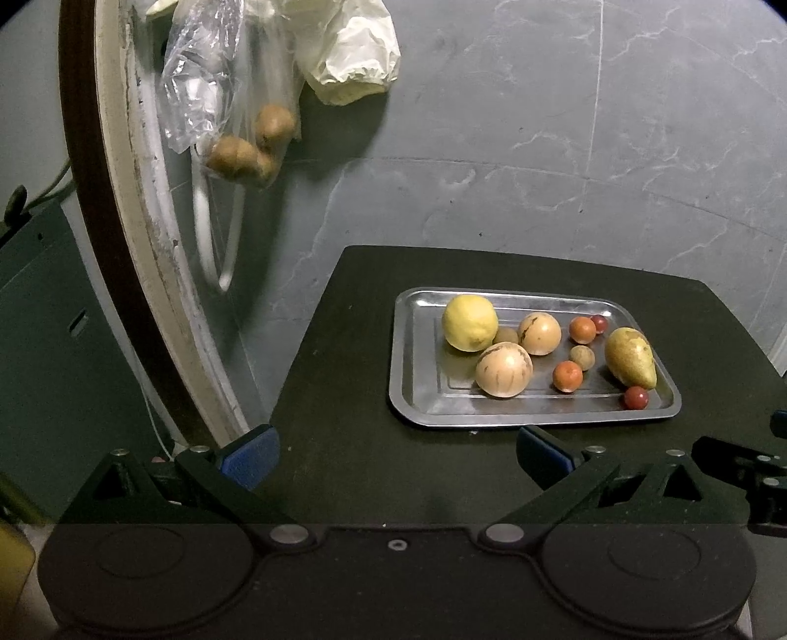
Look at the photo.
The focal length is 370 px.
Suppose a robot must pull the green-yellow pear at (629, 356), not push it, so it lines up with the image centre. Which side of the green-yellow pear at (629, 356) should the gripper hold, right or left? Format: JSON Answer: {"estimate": "left"}
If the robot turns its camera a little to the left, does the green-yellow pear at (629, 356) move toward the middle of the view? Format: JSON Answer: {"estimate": "no"}
